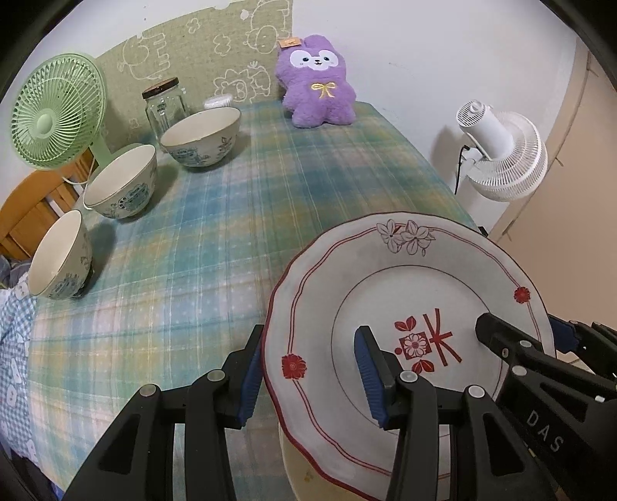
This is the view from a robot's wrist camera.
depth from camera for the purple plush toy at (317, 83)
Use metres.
around 0.316 metres
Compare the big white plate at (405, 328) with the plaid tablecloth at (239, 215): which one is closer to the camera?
the big white plate
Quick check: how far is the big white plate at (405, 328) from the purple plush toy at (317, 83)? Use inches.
around 15.8 inches
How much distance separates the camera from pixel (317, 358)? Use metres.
around 0.109 metres
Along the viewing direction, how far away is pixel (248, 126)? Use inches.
around 15.2 inches
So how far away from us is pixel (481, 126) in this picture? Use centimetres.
around 36.0 centimetres
